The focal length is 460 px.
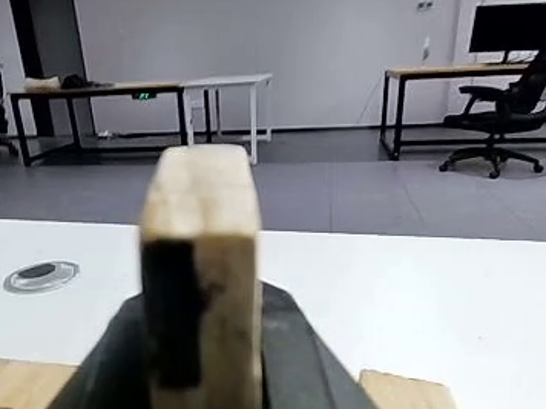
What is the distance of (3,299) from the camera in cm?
30.5

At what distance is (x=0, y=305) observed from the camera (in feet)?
0.979

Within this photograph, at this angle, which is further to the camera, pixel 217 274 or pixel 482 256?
pixel 482 256

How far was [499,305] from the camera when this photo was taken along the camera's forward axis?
28.5 centimetres

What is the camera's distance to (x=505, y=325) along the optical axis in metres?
0.265

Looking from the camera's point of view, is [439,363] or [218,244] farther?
[439,363]

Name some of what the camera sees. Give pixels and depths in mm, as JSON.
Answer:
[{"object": "round grommet", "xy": [43, 279], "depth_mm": 328}, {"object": "pale wooden bar", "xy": [200, 328], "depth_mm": 58}]

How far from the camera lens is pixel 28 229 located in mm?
419

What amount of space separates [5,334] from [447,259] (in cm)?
29.7

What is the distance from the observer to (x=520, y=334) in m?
0.257

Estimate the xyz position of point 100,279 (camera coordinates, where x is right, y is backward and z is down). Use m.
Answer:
(-0.126, -0.325, 0.055)

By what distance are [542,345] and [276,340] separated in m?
0.230

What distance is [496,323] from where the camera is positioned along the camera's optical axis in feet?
0.876

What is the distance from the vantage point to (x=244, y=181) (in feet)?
0.228

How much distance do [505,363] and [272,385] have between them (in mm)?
212

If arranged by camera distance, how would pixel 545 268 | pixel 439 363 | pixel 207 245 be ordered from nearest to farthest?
pixel 207 245 → pixel 439 363 → pixel 545 268

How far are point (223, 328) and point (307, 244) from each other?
31.6 cm

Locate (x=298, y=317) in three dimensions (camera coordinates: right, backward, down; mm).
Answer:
(4, -76, 19)
